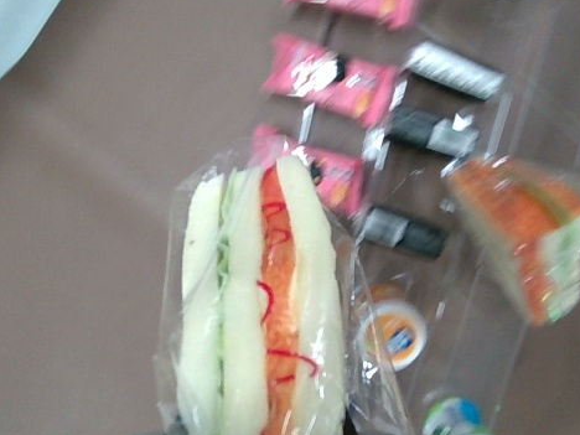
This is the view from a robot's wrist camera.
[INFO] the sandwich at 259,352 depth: 0.132 metres.
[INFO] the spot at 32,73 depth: 0.565 metres.
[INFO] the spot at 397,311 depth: 0.385 metres.
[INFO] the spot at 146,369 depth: 0.592 metres.
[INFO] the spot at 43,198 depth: 0.580 metres.
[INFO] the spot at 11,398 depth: 0.613 metres.
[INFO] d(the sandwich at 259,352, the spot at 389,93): 0.394 metres.
